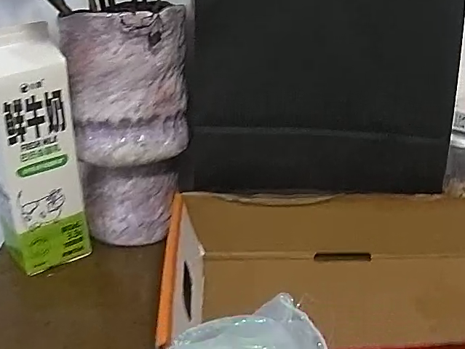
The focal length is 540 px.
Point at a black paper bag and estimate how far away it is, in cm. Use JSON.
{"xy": [322, 75], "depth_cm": 47.7}
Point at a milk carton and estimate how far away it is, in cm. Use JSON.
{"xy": [23, 95], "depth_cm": 42.6}
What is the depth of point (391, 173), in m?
0.517
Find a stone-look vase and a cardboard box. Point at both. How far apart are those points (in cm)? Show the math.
Stone-look vase: pixel (128, 95), depth ≈ 46.4 cm
Cardboard box: pixel (419, 298), depth ≈ 47.9 cm
Offset in the image plane ≈ 32.1 cm
Depth offset = 47.9 − 46.4 = 1.5 cm
Distance = √(offset in the image plane² + depth offset²) = √(32.1² + 1.5²) = 32.1 cm
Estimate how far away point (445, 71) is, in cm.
46.3
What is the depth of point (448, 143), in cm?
49.9
